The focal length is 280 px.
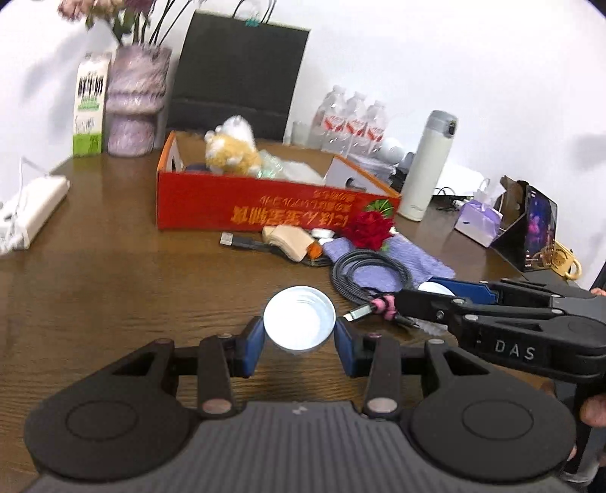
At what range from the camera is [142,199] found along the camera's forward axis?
1.134 ft

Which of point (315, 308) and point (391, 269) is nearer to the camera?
point (315, 308)

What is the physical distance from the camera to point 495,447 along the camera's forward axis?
0.038 meters

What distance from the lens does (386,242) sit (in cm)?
33.6

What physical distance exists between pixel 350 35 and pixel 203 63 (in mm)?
391

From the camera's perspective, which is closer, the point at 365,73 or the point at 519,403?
the point at 519,403

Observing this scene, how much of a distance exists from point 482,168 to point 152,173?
3.833 ft

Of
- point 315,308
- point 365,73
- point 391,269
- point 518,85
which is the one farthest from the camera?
point 518,85

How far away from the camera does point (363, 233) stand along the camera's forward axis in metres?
0.329

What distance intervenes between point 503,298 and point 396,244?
16.4cm

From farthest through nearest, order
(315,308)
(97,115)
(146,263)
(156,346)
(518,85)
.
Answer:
(518,85) > (97,115) > (146,263) > (315,308) > (156,346)

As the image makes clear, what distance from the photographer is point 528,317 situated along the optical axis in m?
0.110

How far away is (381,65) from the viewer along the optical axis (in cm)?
63.7

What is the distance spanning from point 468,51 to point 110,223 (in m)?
1.095

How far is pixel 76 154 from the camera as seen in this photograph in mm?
442

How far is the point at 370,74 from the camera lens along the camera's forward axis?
0.647 metres

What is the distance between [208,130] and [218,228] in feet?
1.043

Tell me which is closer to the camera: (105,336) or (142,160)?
(105,336)

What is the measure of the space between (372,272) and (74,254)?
32.5cm

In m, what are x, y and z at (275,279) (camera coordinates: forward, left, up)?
(0.276, 0.025, -0.025)

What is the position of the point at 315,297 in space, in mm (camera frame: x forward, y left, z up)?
(166, -8, -25)

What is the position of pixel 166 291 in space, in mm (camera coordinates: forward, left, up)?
(222, 115, -31)

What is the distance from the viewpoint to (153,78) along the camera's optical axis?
422 millimetres
